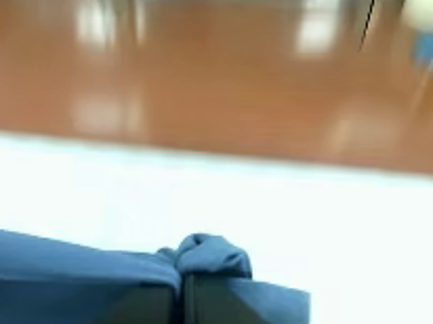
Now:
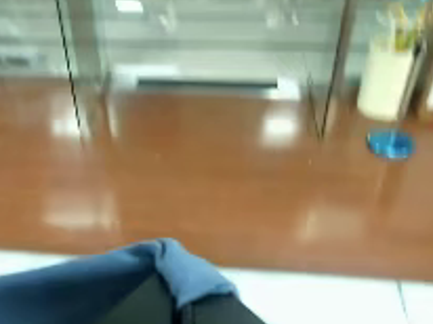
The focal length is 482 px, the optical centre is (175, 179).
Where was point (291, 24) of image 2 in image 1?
out of view
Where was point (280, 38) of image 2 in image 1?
out of view
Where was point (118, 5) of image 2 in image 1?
out of view
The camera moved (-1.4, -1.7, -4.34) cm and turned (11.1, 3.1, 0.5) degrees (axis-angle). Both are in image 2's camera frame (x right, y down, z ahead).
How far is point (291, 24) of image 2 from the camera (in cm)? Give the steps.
Same point in image 1: out of view, so can't triangulate
Depth ~ 113.5 cm
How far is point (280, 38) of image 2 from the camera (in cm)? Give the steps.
Same point in image 1: out of view, so can't triangulate
Depth ~ 116.6 cm
